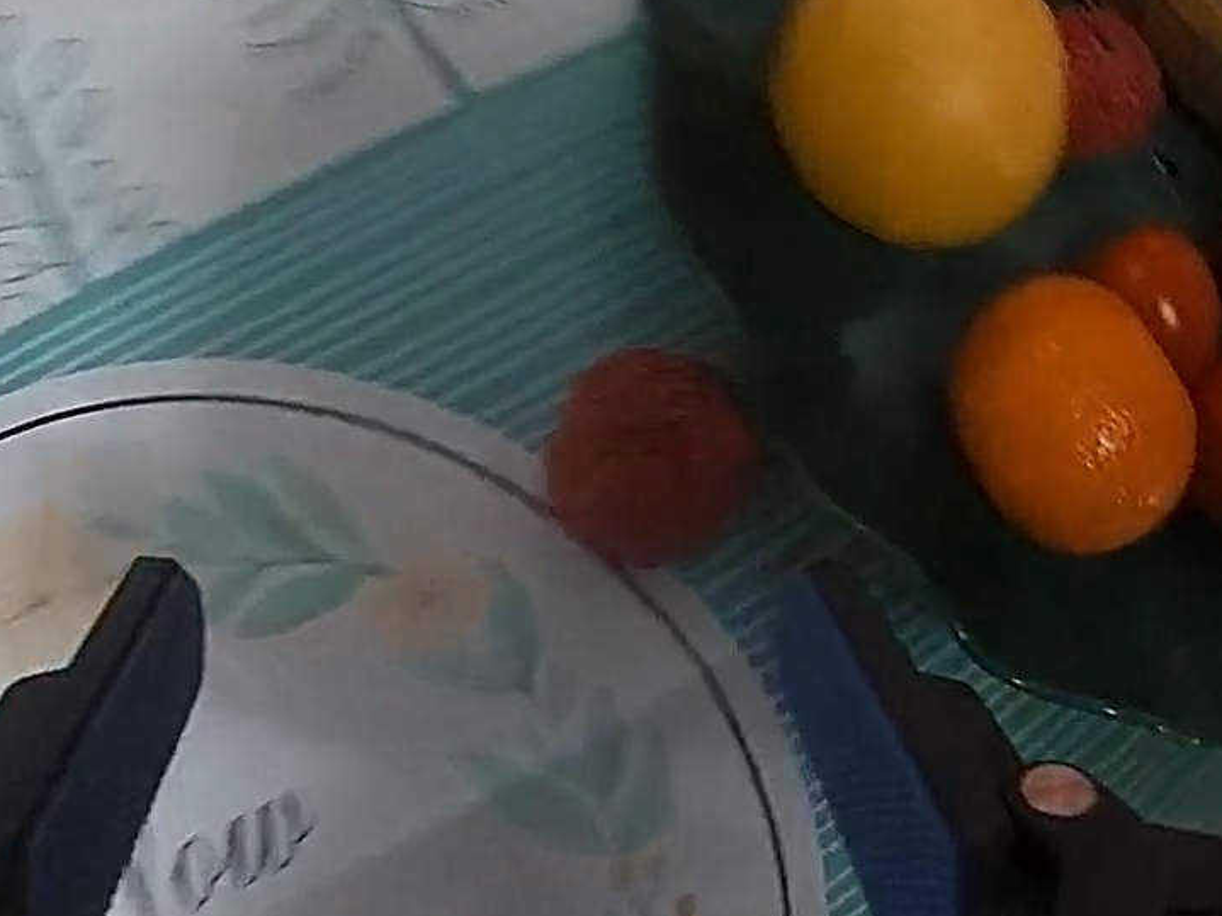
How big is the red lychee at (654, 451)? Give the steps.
Physical span ≈ 3.3 cm
Opposite edges: (591, 549), (710, 367)
Span in the image = sqrt((710 - 591)^2 + (549 - 367)^2) = 217 px
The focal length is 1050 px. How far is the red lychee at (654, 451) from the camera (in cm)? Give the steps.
Distance from the camera = focal length * physical span / span in the image = 1050 * 3.3 / 217 = 16.0 cm
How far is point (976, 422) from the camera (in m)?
0.15
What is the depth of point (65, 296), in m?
0.18
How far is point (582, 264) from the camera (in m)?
0.19
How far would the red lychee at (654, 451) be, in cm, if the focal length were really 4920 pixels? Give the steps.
Distance from the camera = focal length * physical span / span in the image = 4920 * 3.3 / 217 = 74.8 cm
